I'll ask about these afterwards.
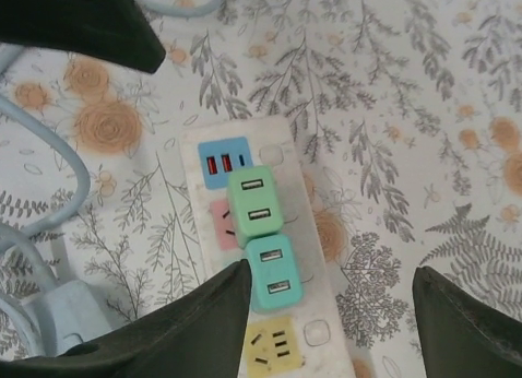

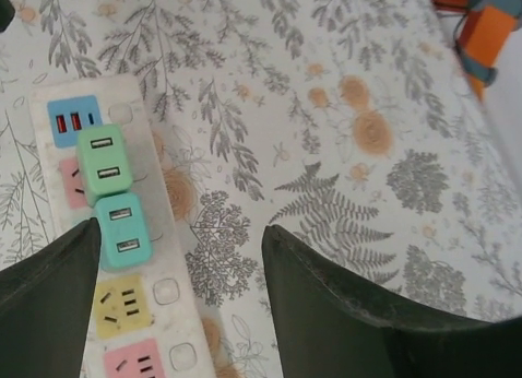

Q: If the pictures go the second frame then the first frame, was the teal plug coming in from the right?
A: No.
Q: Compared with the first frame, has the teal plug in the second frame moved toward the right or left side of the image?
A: Left.
